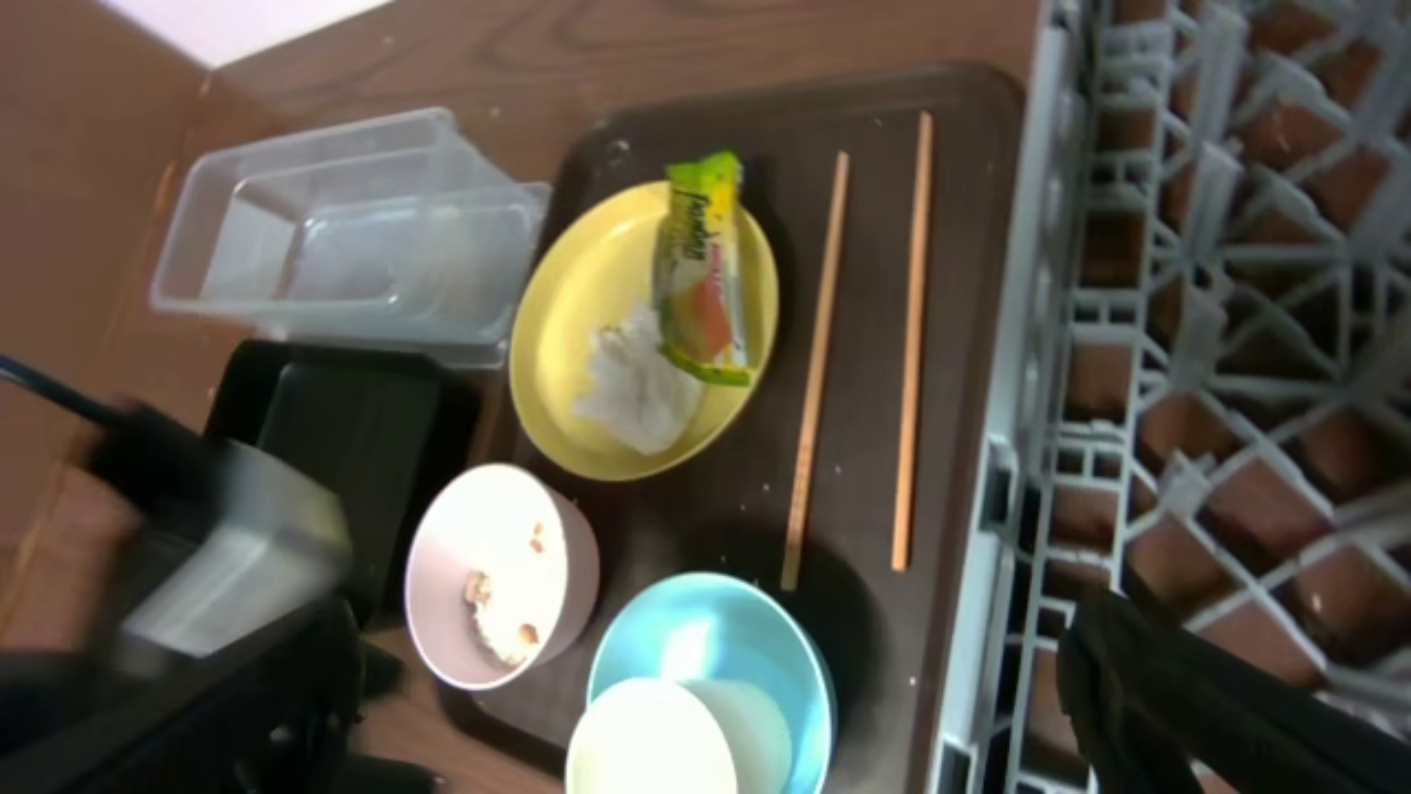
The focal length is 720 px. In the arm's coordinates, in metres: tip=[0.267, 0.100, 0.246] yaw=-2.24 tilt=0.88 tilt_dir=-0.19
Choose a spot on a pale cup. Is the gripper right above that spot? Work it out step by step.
Pale cup: at (651, 748)
Going straight down, the gripper lands at: (939, 648)
Gap right in the picture ≈ -0.116 m
Gap up in the picture ≈ -0.038 m
Picture right, in the arm's axes = (cos(yaw), sin(yaw)) = (cos(-2.24), sin(-2.24)) = (-0.620, -0.784)
Picture up, in the arm's axes = (-sin(yaw), cos(yaw)) = (0.784, -0.620)
Move = gap right × picture right + gap up × picture up = -0.116 × (-0.620, -0.784) + (-0.038) × (0.784, -0.620) = (0.042, 0.115) m
New position = tip + move = (0.267, 0.100) + (0.042, 0.115) = (0.309, 0.215) m
Distance to move = √(0.042² + 0.115²) = 0.122 m
Lined up (within 0.02 m)? 0.122 ≥ 0.02, so no
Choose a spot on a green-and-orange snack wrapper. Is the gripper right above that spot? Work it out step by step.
Green-and-orange snack wrapper: at (706, 263)
Going straight down, the gripper lands at: (939, 648)
Gap right in the picture ≈ -0.120 m
Gap up in the picture ≈ 0.197 m
Picture right, in the arm's axes = (cos(yaw), sin(yaw)) = (cos(-2.24), sin(-2.24)) = (-0.620, -0.784)
Picture up, in the arm's axes = (-sin(yaw), cos(yaw)) = (0.784, -0.620)
Move = gap right × picture right + gap up × picture up = -0.120 × (-0.620, -0.784) + 0.197 × (0.784, -0.620) = (0.229, -0.028) m
New position = tip + move = (0.267, 0.100) + (0.229, -0.028) = (0.496, 0.072) m
Distance to move = √(0.229² + (-0.028)²) = 0.231 m
Lined up (within 0.02 m)? 0.231 ≥ 0.02, so no
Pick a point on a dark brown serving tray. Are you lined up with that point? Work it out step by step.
Dark brown serving tray: at (968, 221)
Going straight down, the gripper lands at: (939, 648)
Gap right in the picture ≈ 0.015 m
Gap up in the picture ≈ 0.198 m
Picture right, in the arm's axes = (cos(yaw), sin(yaw)) = (cos(-2.24), sin(-2.24)) = (-0.620, -0.784)
Picture up, in the arm's axes = (-sin(yaw), cos(yaw)) = (0.784, -0.620)
Move = gap right × picture right + gap up × picture up = 0.015 × (-0.620, -0.784) + 0.198 × (0.784, -0.620) = (0.146, -0.135) m
New position = tip + move = (0.267, 0.100) + (0.146, -0.135) = (0.413, -0.035) m
Distance to move = √(0.146² + (-0.135)²) = 0.199 m
Lined up (within 0.02 m)? 0.199 ≥ 0.02, so no
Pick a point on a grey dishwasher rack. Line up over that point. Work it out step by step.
Grey dishwasher rack: at (1019, 442)
Going straight down, the gripper lands at: (939, 648)
Gap right in the picture ≈ 0.029 m
Gap up in the picture ≈ 0.066 m
Picture right, in the arm's axes = (cos(yaw), sin(yaw)) = (cos(-2.24), sin(-2.24)) = (-0.620, -0.784)
Picture up, in the arm's axes = (-sin(yaw), cos(yaw)) = (0.784, -0.620)
Move = gap right × picture right + gap up × picture up = 0.029 × (-0.620, -0.784) + 0.066 × (0.784, -0.620) = (0.034, -0.064) m
New position = tip + move = (0.267, 0.100) + (0.034, -0.064) = (0.301, 0.036) m
Distance to move = √(0.034² + (-0.064)²) = 0.072 m
Lined up before moving (within 0.02 m)? 0.072 ≥ 0.02, so no
